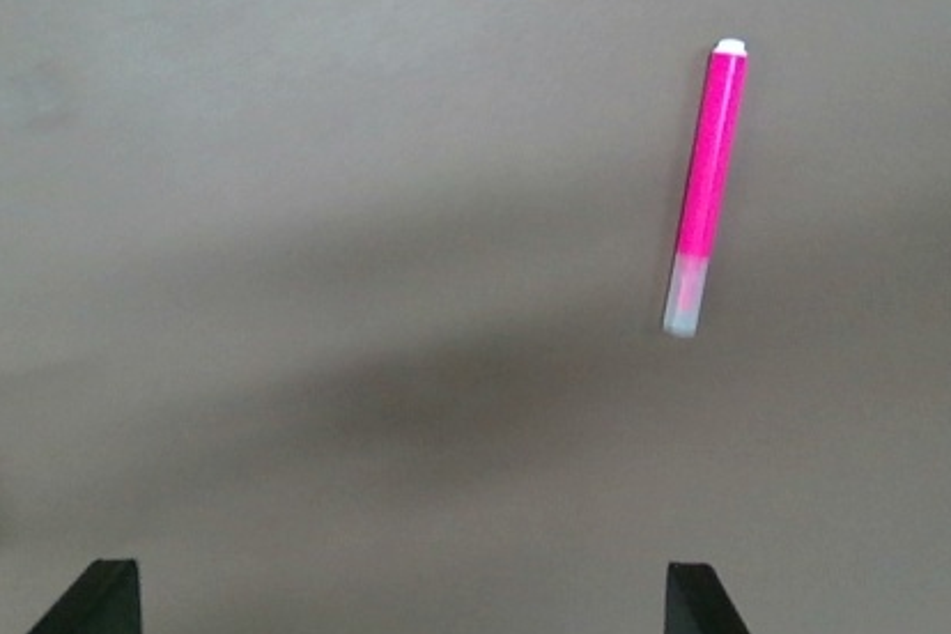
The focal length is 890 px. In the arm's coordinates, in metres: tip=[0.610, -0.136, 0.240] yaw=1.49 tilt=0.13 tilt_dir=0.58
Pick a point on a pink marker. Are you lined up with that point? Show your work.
Pink marker: at (727, 63)
Going straight down, the gripper lands at: (396, 285)
Offset right in the image ≈ 0.145 m
Offset up in the image ≈ 0.096 m
Image right, in the arm's axes = (cos(yaw), sin(yaw)) = (cos(1.49), sin(1.49)) = (0.081, 0.997)
Image up, in the arm's axes = (-sin(yaw), cos(yaw)) = (-0.997, 0.081)
Move = offset right · image right + offset up · image up = 0.145 · (0.081, 0.997) + 0.096 · (-0.997, 0.081) = (-0.084, 0.152) m
Target = tip + move = (0.610, -0.136) + (-0.084, 0.152) = (0.526, 0.016) m
Length of the move = √((-0.084)² + 0.152²) = 0.174 m
Lined up (within 0.02 m)? 0.174 ≥ 0.02, so no
